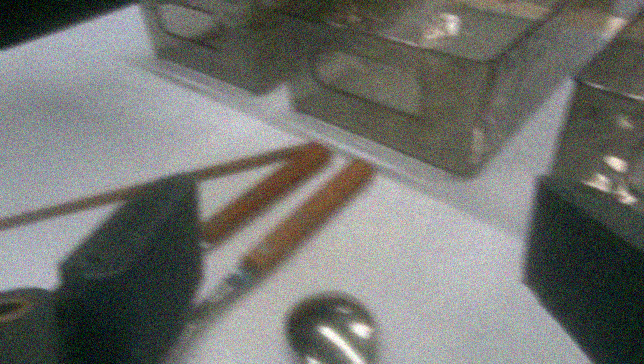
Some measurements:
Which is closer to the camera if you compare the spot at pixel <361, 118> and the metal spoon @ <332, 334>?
The metal spoon @ <332, 334>
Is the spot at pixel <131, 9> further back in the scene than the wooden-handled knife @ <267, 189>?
Yes
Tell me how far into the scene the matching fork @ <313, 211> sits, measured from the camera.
257mm
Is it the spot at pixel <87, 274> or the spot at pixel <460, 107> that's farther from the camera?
The spot at pixel <460, 107>
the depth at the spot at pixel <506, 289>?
221mm
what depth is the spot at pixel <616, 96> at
195mm
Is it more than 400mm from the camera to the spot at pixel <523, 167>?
No
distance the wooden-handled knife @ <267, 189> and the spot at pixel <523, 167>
155mm
